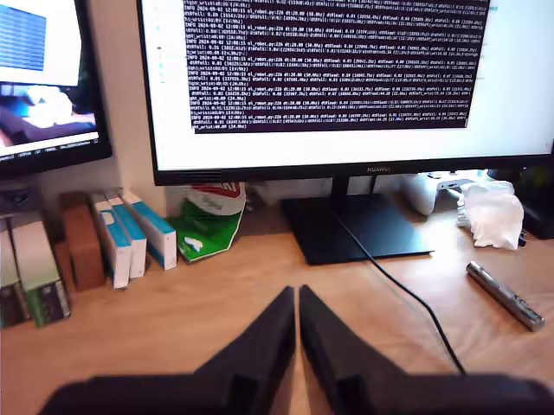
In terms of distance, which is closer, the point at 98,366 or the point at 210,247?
the point at 98,366

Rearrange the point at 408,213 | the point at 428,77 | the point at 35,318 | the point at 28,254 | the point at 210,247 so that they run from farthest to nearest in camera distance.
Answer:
the point at 408,213 → the point at 210,247 → the point at 428,77 → the point at 28,254 → the point at 35,318

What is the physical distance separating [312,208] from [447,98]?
25.3 centimetres

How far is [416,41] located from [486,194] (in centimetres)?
26.9

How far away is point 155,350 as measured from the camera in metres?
0.376

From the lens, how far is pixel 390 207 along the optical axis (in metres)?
0.657

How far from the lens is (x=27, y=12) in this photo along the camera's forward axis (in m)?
0.372

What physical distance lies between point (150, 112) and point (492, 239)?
0.493 meters

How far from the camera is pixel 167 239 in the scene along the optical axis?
46.8 centimetres

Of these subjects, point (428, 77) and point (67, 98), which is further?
point (428, 77)

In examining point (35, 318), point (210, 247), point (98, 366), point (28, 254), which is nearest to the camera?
point (98, 366)

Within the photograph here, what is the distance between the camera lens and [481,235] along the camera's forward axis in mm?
579

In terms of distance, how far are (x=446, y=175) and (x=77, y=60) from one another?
21.96 inches

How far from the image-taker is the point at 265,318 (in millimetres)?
105

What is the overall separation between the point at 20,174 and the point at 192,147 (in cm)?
17.9

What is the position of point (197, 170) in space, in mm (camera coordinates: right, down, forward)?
(-103, -52, 453)

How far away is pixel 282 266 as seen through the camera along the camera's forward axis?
50.6 cm

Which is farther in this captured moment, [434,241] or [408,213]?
[408,213]

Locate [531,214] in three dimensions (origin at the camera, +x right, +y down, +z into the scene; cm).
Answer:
(38.5, -0.1, 62.2)

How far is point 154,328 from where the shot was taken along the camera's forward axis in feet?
1.314

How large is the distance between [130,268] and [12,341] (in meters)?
0.129

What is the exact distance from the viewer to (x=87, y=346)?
0.376 m

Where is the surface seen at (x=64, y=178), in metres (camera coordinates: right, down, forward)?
(-0.299, -0.050, 0.530)
